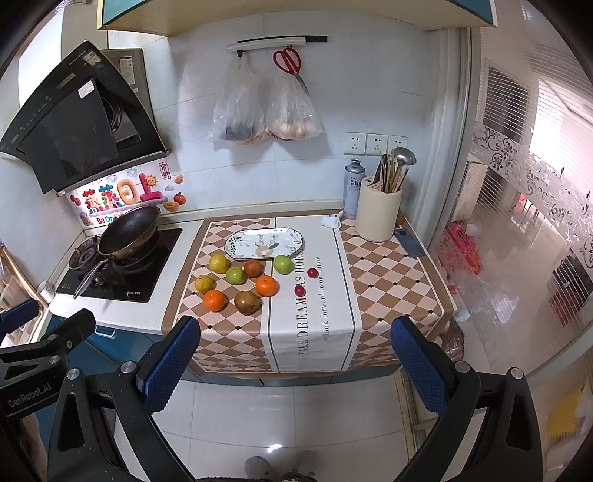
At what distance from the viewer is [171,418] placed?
35.79 inches

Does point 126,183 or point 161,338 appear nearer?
point 161,338

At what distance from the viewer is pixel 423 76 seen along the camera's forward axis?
55.3 centimetres

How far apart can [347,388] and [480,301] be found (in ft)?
2.754

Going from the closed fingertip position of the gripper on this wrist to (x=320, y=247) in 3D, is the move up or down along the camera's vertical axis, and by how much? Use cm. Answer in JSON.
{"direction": "up", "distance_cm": 4.9}

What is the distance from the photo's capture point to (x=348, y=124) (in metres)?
0.716

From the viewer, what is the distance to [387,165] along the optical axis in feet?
2.170

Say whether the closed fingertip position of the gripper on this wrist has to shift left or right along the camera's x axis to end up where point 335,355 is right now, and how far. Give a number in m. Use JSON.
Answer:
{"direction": "right", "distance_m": 0.124}

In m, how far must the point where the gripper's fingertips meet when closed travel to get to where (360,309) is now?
0.512

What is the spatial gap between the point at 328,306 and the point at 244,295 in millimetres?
229

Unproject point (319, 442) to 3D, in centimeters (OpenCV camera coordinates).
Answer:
(12.2, 96.1, 84.9)

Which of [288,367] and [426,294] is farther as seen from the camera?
[288,367]

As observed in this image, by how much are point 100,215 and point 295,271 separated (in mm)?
1115

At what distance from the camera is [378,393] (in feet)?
3.359

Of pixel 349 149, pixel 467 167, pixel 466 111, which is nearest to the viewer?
pixel 466 111

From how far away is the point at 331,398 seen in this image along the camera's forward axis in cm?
102.8

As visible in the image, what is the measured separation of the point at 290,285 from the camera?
2.204 ft

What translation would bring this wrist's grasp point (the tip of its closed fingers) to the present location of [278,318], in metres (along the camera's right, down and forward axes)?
(-0.045, 0.140, 0.459)

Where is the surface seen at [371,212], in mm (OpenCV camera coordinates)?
(253, -130, 725)

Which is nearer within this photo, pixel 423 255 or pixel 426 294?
pixel 426 294

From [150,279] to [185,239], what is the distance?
23.1cm

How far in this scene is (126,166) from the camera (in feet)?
2.200

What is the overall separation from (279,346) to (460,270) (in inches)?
26.50

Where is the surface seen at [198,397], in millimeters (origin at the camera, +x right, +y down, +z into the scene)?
(-551, 833, 1025)

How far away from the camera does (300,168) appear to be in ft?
2.758

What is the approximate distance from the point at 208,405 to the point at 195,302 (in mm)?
809

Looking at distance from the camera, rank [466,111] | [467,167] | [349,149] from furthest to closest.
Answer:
[349,149] → [467,167] → [466,111]
